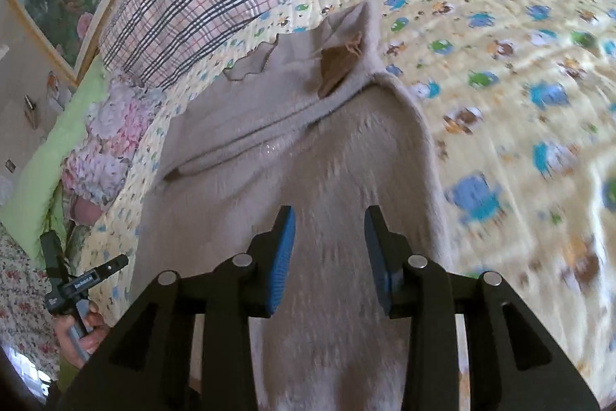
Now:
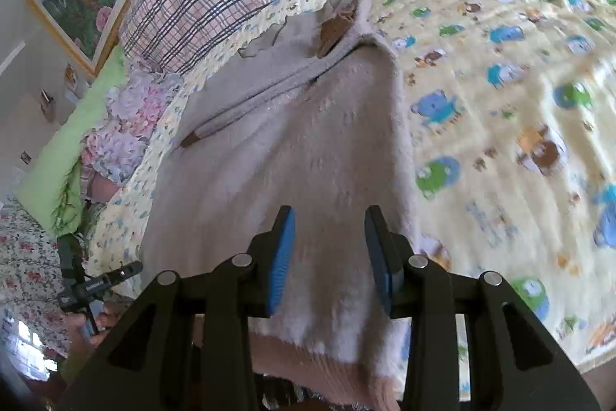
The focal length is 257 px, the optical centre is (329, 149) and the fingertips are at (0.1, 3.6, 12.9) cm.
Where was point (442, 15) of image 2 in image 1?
[469, 54]
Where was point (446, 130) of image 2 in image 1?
[488, 234]
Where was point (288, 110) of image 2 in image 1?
[285, 160]
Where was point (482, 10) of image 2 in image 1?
[516, 54]
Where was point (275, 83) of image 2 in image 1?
[268, 124]
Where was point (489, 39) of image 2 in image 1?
[530, 100]
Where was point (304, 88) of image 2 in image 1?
[302, 132]
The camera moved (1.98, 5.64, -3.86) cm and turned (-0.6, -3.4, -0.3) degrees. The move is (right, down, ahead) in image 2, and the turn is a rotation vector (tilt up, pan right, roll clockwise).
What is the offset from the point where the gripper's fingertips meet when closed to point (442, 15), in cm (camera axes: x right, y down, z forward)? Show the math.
Same point in image 1: (469, 54)
Lens distortion: large, but it mostly cancels out here
Without the rotation = (469, 54) rotated by (0.6, 3.4, 0.3) degrees = (491, 48)
Disparity in x = 491 - 442 = 49 px
Pixels from centre = 491 - 329 = 162 px
Depth = (focal length × move right - pixels from centre × move ahead) / disparity = (257 × 1.98 - 162 × (-3.86)) / 49 = (508.86 - (-625.32)) / 49 = 1134.18 / 49 = 23.1 cm
Right of the camera ≈ 12.3 cm
Down from the camera ≈ -14.6 cm
Offset = (right, down, depth) - fingertips = (12.3, -14.6, 23.1) - (0.1, 3.6, 12.9) = (12.2, -18.2, 10.2) cm
Would closing now pinch that exact spot? no
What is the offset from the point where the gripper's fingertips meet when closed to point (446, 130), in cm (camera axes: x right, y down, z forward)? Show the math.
Same point in image 1: (488, 234)
Lens distortion: too large to triangulate
Depth by eye ≈ 14.7 cm
Right of the camera ≈ 7.2 cm
Down from the camera ≈ -1.2 cm
Offset = (right, down, depth) - fingertips = (7.2, -1.2, 14.7) - (0.1, 3.6, 12.9) = (7.1, -4.8, 1.8) cm
Would closing now pinch that exact spot? no
